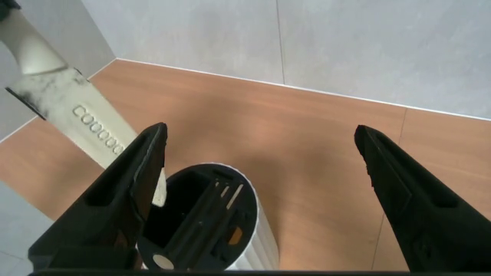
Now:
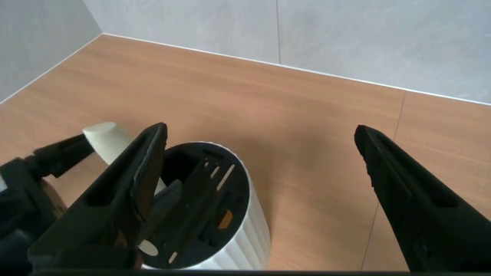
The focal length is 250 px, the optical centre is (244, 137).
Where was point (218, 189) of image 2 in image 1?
[228, 208]
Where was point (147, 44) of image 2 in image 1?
[158, 67]
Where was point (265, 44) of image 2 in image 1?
[269, 65]
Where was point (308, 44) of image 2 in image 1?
[311, 65]
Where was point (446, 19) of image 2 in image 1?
[440, 41]
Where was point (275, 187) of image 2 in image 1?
[282, 204]
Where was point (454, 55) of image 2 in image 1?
[450, 74]
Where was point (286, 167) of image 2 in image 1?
[292, 184]
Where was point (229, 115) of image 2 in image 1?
[236, 134]
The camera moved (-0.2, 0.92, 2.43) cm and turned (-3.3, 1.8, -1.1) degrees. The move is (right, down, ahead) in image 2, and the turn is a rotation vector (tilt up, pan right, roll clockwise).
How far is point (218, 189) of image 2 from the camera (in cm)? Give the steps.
Same point in image 1: (228, 208)
Lens distortion: small
With the camera's turn undone = (228, 208) rotated by (3.3, -1.8, 1.1) degrees = (219, 192)
Disparity in y = 192 - 189 = 3 px, too small to triangulate
Estimated depth ≈ 27.0 cm
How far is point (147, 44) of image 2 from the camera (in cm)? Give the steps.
Same point in image 1: (158, 67)
Lens distortion: small
With the camera's turn undone = (158, 67) rotated by (3.3, -1.8, 1.1) degrees = (149, 49)
Disparity in y = 49 - 44 = 5 px, too small to triangulate
Estimated depth ≈ 89.7 cm
